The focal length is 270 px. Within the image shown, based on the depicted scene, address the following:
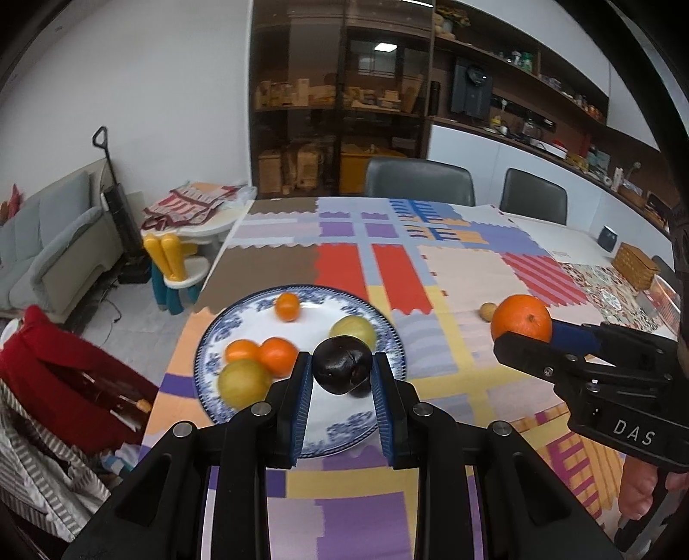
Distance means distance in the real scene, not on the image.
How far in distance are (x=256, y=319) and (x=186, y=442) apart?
24.9 cm

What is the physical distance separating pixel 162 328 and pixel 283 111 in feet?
4.206

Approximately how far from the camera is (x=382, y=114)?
1121mm

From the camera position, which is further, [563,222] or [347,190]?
[347,190]

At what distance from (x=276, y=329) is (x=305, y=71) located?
1.260m

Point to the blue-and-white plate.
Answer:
(379, 334)

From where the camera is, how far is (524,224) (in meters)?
0.659

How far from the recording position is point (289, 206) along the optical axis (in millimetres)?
603

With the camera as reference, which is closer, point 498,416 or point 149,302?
point 498,416

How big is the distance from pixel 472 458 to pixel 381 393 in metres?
0.041

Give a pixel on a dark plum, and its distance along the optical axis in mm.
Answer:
(342, 364), 111 mm

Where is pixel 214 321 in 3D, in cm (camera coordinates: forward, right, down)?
(28.2, -14.8, 3.3)

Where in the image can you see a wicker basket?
(635, 265)

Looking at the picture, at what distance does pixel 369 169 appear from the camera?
68.5 cm

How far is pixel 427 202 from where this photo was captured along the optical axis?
0.687 m

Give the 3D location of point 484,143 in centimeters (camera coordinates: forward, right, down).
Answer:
(100.2, 69.5, -72.9)

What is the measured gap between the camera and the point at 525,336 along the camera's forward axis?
0.386 feet

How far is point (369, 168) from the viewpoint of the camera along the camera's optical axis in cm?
68.4

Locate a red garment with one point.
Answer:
(56,366)

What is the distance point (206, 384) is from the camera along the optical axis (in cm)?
22.0

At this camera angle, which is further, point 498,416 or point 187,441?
point 498,416
